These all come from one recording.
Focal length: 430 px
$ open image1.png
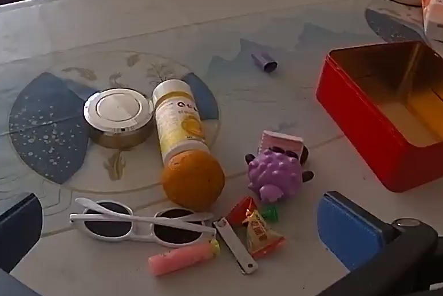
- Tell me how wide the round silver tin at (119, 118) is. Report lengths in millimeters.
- 70mm
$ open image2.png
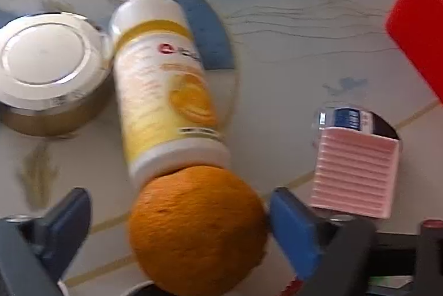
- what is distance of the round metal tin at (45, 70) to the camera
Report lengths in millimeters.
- 216mm
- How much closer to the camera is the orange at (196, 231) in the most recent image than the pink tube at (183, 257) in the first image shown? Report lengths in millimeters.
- 183mm
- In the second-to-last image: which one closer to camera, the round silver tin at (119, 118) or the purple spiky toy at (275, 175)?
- The purple spiky toy
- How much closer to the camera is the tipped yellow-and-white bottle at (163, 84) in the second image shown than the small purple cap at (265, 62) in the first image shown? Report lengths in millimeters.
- 364mm
